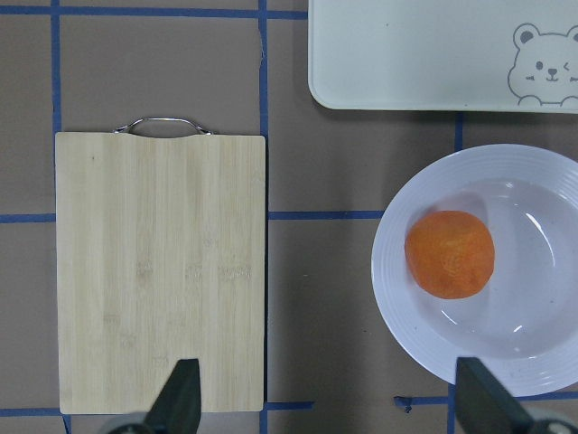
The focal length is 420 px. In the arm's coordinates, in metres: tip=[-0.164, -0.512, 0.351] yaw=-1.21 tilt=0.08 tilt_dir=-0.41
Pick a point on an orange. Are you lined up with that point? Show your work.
Orange: pixel (450, 253)
Where the gripper would land: (286, 250)
Offset right in the image: about 0.174 m
Offset up in the image: about 0.005 m
Image right, in the arm's axes = (cos(yaw), sin(yaw)) = (cos(-1.21), sin(-1.21)) = (0.353, -0.936)
Image up, in the arm's axes = (-sin(yaw), cos(yaw)) = (0.936, 0.353)
Move = offset right * image right + offset up * image up = 0.174 * (0.353, -0.936) + 0.005 * (0.936, 0.353) = (0.066, -0.161) m
New position = tip + move = (-0.164, -0.512) + (0.066, -0.161) = (-0.098, -0.673) m
Distance to move = sqrt(0.066^2 + (-0.161)^2) = 0.174 m
Lined up (within 0.02 m)? 0.174 >= 0.02, so no
